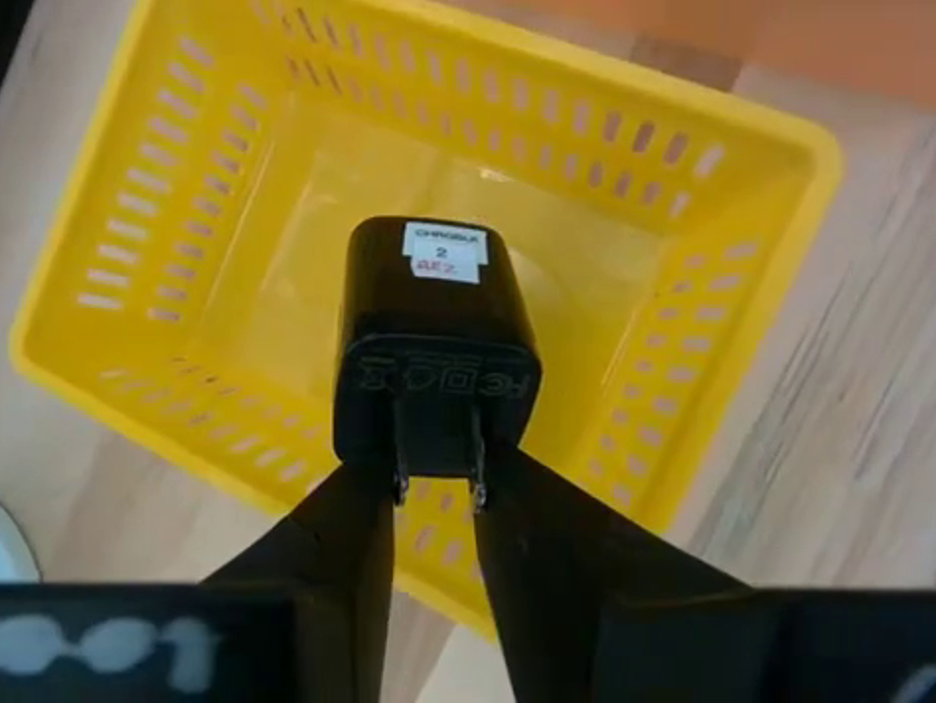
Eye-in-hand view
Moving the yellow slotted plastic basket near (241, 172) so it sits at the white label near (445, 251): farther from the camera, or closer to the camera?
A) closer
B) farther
A
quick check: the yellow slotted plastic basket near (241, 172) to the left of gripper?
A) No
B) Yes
B
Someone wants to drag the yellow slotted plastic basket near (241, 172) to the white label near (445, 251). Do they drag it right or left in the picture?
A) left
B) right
B
